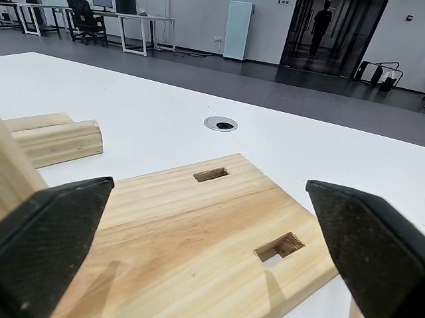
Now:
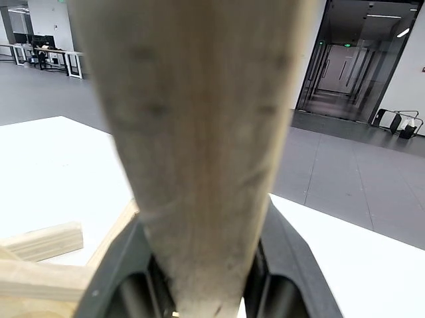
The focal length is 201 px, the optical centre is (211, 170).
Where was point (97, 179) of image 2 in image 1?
[95, 103]
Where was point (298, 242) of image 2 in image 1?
on the gripper
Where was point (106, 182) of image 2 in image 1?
[107, 105]
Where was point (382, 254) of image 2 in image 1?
[401, 149]
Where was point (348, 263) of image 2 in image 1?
[373, 155]
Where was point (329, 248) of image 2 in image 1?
[352, 145]
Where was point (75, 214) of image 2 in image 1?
hidden
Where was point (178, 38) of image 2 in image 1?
out of view
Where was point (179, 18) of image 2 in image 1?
out of view
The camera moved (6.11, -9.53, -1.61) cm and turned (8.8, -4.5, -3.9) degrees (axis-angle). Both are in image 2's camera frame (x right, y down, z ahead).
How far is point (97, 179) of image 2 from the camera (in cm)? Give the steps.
In image 1: (95, 103)
Lens distortion: small
Corrected for the turn = (95, 103) rotated by (-8.8, 4.5, 3.9) degrees = (123, 131)
Disparity in y = 131 − 179 = -48 px
Pixels from centre = 131 − 170 = -39 px
Depth = (focal length × move down − pixels from centre × move ahead) ÷ disparity = (201 × (-9.53) − (-39) × (-1.61)) ÷ (-48) = (-1915.53 − 62.79) ÷ (-48) = -1978.32 ÷ (-48) = 41.2 cm
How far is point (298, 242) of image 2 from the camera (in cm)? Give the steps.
In image 1: it moves with the camera, so can't triangulate
Depth ≈ 6.1 cm
